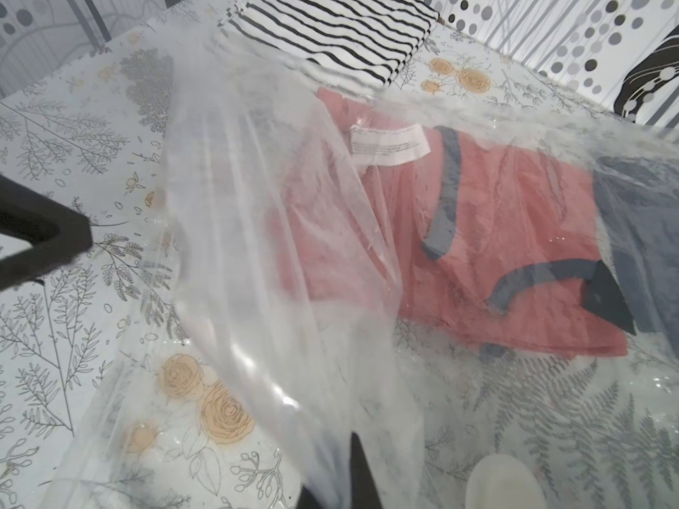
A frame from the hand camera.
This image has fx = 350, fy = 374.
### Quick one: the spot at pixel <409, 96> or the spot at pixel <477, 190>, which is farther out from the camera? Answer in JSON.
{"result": "spot at pixel <409, 96>"}

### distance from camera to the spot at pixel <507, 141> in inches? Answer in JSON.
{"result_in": 14.5}

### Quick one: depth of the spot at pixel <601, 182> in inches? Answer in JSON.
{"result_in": 13.9}

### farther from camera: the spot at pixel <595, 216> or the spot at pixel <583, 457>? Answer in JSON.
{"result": "spot at pixel <595, 216>"}

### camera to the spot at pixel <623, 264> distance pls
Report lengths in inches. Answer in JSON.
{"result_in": 12.3}

